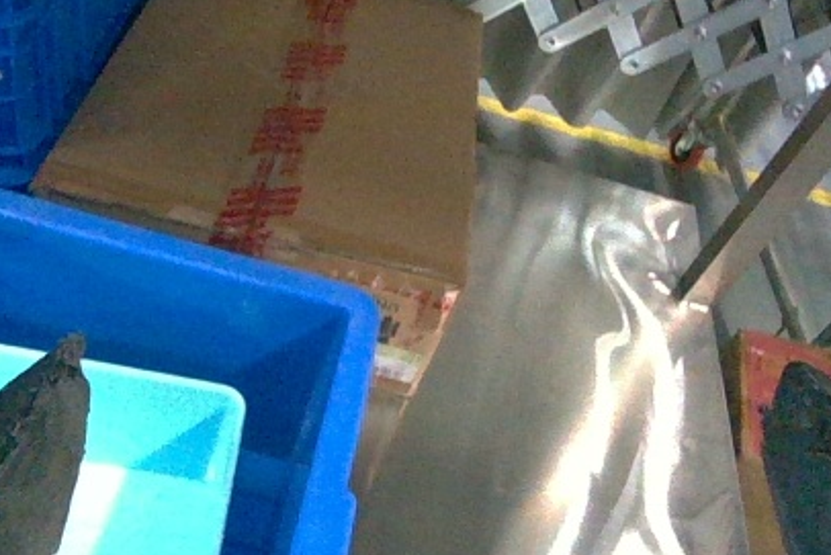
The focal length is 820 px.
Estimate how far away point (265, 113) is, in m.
0.793
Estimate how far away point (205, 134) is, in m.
0.759
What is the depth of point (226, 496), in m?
0.414
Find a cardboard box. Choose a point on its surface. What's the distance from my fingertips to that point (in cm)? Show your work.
Where the fingertips would meet: pixel (421, 380), depth ≈ 10.1 cm
Cardboard box: pixel (283, 111), depth ≈ 80.1 cm
Ahead = object depth − fingertip depth = 80.1 − 10.1 = 70.0 cm
Right of the fingertips ≈ -7.2 cm
Down from the fingertips ≈ -10.4 cm
Total distance = √(ahead² + right² + down²) = √(70.0² + (-7.2)² + (-10.4)²) = 71.1 cm
